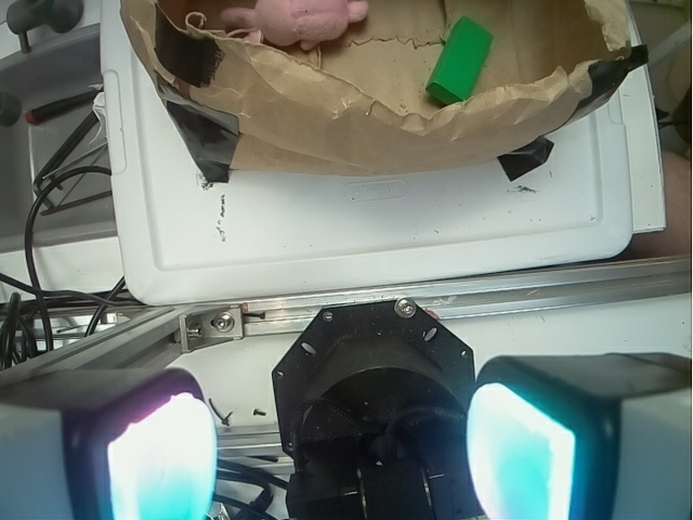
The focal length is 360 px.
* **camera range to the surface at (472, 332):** 28.2 centimeters.
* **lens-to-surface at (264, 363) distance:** 28.6 centimeters.
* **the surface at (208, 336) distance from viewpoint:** 27.5 centimeters.
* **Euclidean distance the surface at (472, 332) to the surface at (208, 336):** 20.8 centimeters.
